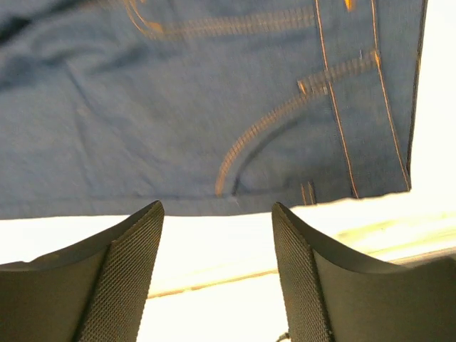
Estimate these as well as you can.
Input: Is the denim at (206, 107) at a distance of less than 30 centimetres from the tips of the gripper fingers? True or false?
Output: True.
